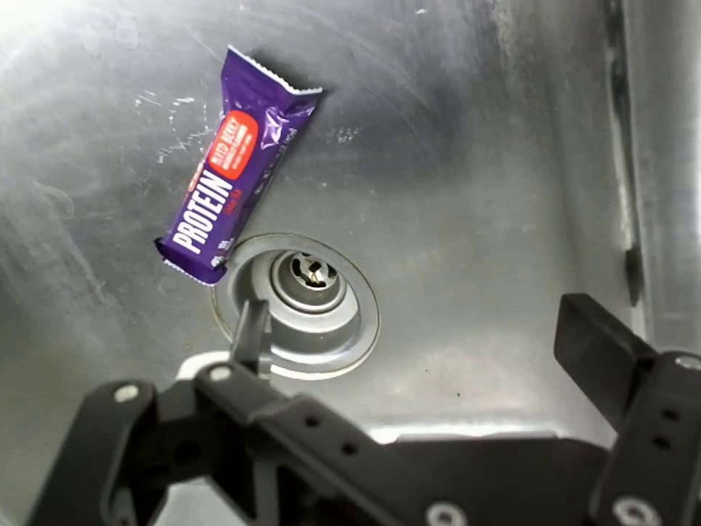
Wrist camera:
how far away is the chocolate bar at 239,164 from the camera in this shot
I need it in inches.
11

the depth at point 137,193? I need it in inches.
13

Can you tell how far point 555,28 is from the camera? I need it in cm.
23

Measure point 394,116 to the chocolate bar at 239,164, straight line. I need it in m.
0.08

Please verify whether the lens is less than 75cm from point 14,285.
yep

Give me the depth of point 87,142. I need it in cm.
31

